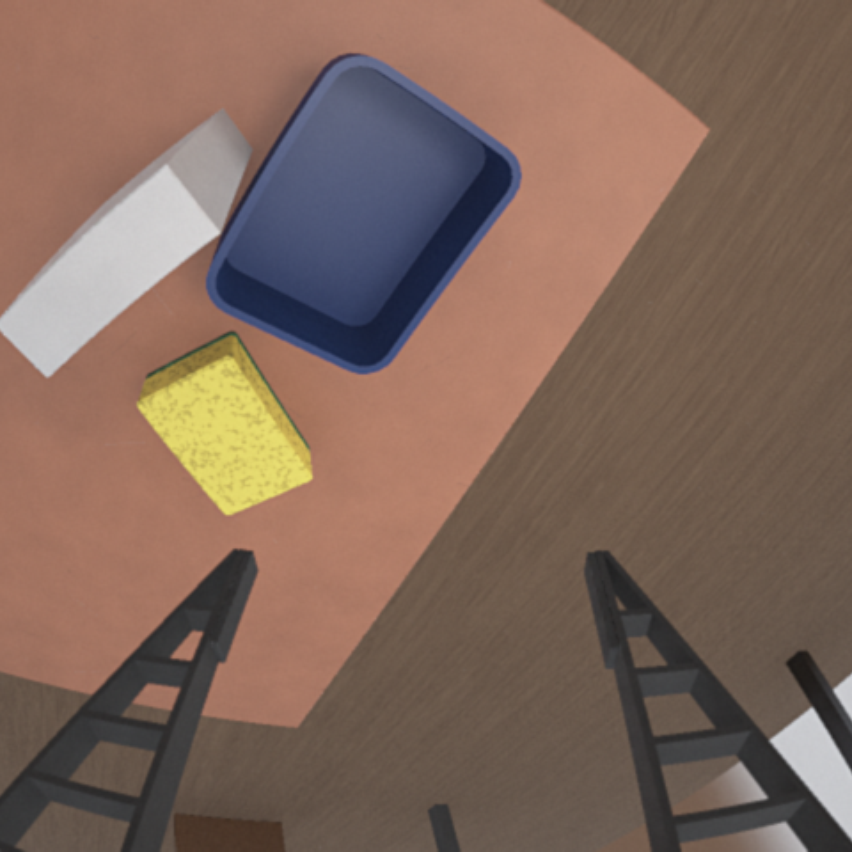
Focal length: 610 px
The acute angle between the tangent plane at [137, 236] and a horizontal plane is 0 degrees.
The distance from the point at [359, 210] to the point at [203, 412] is 15.7cm.
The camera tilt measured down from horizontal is 52 degrees.
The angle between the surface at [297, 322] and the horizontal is 90 degrees.
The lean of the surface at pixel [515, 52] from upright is 90 degrees.
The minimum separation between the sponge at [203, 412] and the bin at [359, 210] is 3.4cm.
